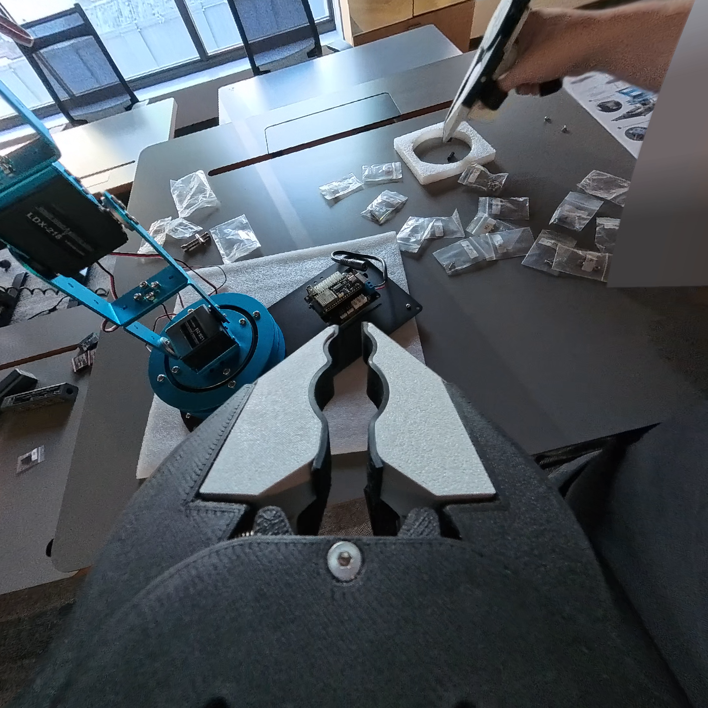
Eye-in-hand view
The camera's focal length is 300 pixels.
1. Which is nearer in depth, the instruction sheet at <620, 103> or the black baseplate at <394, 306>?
black baseplate
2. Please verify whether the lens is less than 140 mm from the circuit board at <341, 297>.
No.
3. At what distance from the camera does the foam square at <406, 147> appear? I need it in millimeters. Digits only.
476
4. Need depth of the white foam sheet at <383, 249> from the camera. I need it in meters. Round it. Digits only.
0.40
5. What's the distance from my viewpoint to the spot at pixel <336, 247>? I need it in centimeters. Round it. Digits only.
41
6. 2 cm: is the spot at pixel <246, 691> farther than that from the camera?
Yes.
